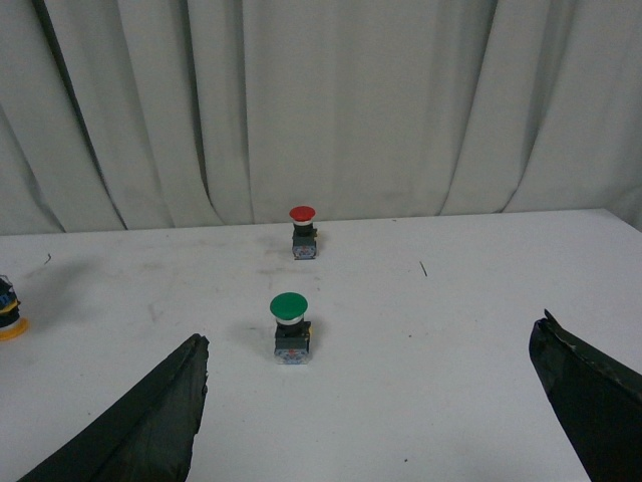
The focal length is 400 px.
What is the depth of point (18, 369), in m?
0.438
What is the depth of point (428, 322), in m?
0.483
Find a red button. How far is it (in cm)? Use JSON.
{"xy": [302, 213], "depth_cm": 57.9}
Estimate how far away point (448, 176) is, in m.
0.661
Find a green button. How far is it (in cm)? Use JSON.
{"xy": [288, 305], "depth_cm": 40.3}
